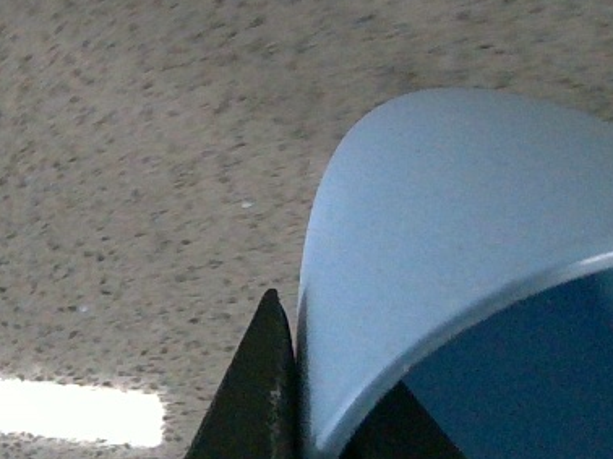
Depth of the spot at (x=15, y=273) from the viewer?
around 0.218m

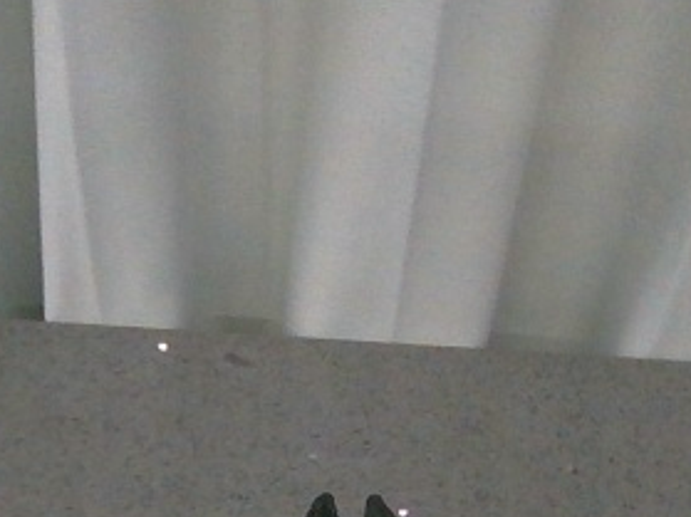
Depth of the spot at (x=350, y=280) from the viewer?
around 0.583m

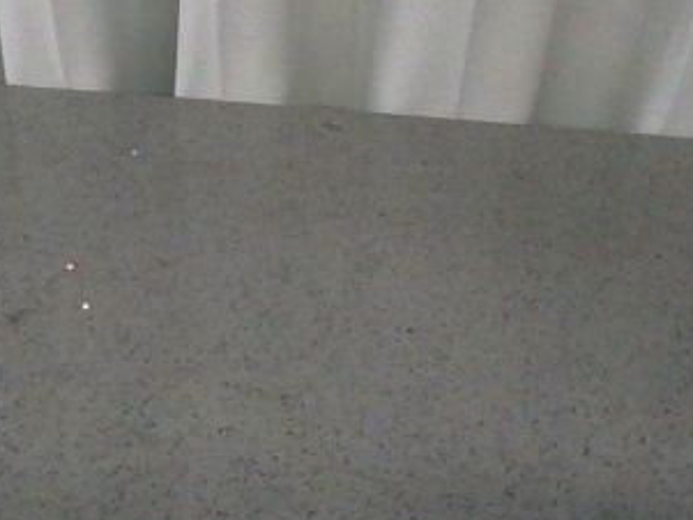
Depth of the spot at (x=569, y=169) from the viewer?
around 0.649m

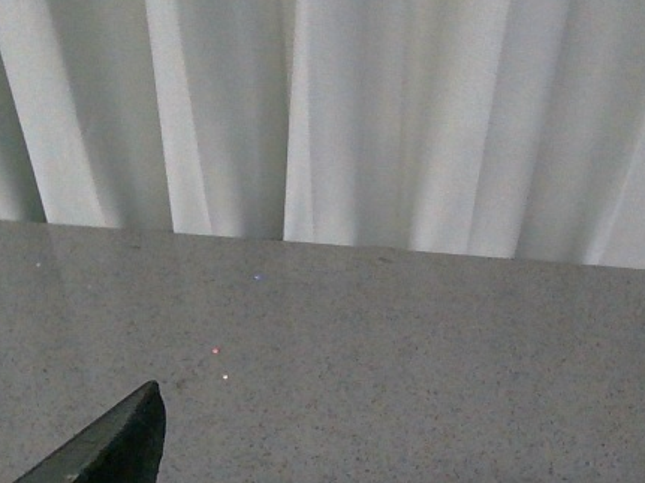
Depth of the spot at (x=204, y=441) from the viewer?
around 0.435m

